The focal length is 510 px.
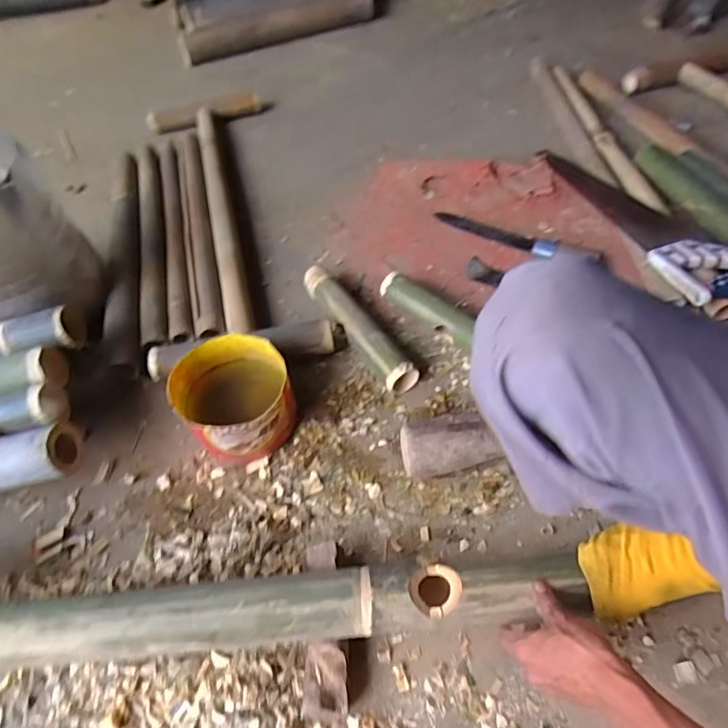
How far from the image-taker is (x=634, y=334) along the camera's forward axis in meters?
0.254

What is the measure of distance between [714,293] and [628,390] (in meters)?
0.584

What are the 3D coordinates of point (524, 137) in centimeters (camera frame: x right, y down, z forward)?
(33.8, -47.7, 109.3)

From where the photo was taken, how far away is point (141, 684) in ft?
1.719

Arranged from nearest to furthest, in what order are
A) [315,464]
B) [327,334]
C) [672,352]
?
[672,352] → [315,464] → [327,334]

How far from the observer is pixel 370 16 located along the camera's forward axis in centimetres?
144.6

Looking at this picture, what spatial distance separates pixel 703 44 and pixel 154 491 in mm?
1470

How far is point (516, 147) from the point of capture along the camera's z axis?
1.092 m

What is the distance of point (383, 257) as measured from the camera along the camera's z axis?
896mm

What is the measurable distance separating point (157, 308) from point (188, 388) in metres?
0.188

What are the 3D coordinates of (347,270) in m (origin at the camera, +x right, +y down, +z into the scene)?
(-0.028, -0.159, 0.885)

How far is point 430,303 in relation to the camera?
2.491ft

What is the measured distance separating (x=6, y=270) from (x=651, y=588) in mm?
862

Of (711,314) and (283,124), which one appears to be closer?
(711,314)

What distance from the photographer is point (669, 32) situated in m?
1.212

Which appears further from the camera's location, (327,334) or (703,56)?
(703,56)

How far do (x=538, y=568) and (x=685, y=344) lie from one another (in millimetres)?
336

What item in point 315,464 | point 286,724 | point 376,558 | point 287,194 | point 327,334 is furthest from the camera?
point 287,194

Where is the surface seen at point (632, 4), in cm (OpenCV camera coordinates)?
(64.8, -86.7, 126.3)

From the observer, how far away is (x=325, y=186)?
105.6 cm

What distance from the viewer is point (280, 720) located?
490mm

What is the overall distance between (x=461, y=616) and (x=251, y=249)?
0.688 meters

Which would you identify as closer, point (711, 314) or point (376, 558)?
point (376, 558)
